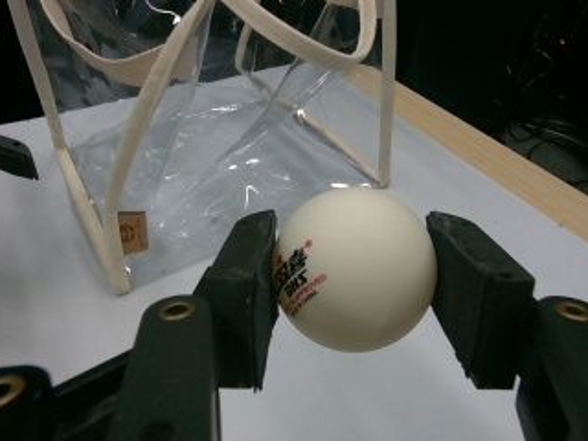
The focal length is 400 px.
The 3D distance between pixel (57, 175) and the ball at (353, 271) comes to 38 centimeters.
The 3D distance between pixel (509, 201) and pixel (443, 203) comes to 6 centimeters.
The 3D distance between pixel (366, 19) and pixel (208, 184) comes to 21 centimeters.
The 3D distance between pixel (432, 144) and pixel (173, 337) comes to 42 centimeters.
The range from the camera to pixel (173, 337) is 6 centimeters.
